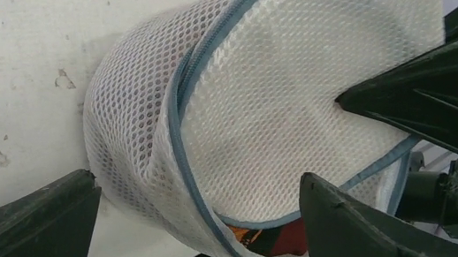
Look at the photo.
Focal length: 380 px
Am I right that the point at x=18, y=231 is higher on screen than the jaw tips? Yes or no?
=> no
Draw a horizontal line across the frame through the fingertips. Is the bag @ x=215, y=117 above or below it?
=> above
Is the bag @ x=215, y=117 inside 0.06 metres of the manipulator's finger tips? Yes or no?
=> yes
